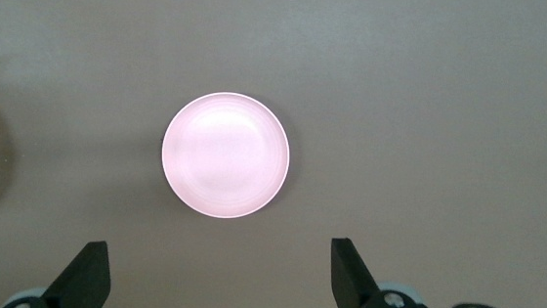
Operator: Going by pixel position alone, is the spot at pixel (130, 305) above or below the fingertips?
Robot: below
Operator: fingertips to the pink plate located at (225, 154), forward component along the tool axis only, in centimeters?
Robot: 43.1 cm
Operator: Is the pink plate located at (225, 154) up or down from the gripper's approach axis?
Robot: down
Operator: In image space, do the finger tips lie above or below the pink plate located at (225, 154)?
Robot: below
